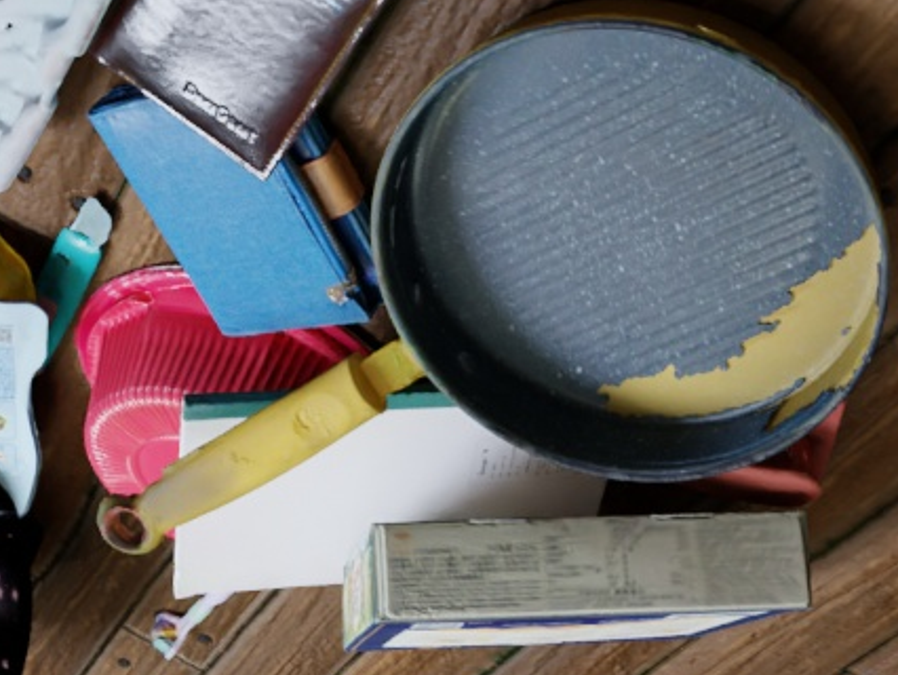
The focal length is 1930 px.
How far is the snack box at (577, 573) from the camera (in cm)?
86.6
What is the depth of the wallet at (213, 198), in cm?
86.3
